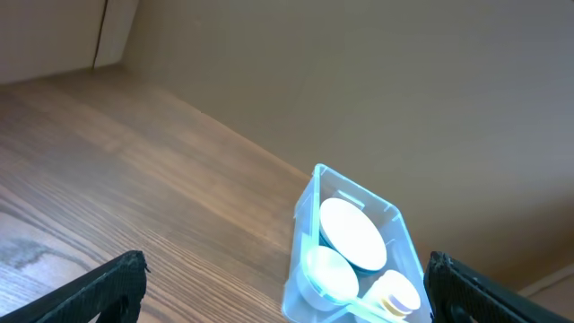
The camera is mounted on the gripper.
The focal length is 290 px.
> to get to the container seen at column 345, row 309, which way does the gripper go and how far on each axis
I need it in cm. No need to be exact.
10 to the right, 36 down, 25 forward
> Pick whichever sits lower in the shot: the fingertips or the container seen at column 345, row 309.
the container seen at column 345, row 309
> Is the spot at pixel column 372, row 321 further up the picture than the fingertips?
no
